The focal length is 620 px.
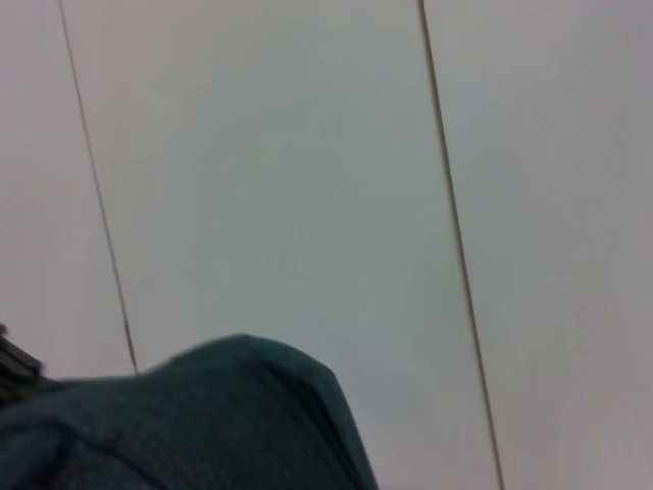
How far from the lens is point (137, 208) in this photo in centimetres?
59.3

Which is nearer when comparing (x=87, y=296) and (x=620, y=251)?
(x=620, y=251)

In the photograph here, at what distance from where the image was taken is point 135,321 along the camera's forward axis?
61.7cm

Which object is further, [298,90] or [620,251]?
[298,90]

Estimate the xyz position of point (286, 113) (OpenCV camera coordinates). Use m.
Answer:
(-0.037, -0.106, 0.491)

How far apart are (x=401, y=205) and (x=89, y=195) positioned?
34.1 cm

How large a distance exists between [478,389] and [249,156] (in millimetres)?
259

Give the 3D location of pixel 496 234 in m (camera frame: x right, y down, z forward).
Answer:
(0.113, -0.009, 0.428)

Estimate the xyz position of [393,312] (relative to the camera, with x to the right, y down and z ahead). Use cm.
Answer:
(4.6, 5.0, 47.2)

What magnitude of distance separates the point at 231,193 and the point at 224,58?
111 millimetres

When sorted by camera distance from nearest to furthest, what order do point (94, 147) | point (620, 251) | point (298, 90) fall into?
1. point (620, 251)
2. point (298, 90)
3. point (94, 147)

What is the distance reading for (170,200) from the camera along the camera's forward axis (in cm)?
56.9

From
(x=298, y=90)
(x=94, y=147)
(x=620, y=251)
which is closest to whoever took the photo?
(x=620, y=251)

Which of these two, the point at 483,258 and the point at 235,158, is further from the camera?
the point at 235,158

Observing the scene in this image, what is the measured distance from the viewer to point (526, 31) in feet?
1.319

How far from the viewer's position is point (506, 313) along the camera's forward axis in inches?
17.01

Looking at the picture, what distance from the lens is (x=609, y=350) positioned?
0.406 m

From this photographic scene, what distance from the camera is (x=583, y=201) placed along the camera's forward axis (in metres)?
0.402

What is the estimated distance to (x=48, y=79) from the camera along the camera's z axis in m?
0.628

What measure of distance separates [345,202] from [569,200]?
0.531 feet

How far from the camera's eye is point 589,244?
1.325 feet

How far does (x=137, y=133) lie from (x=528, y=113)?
35.3 centimetres

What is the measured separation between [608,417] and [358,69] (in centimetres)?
29.5
